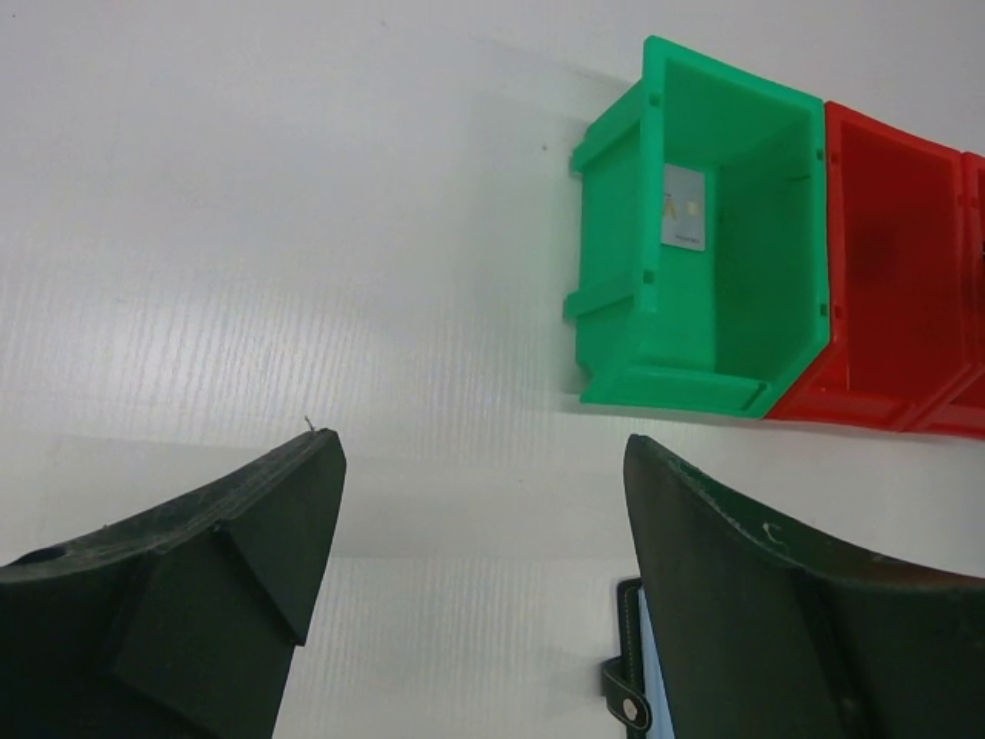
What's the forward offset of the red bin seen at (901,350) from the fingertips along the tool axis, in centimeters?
~18.2 cm
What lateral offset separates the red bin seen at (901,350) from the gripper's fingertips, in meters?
right by 0.267 m
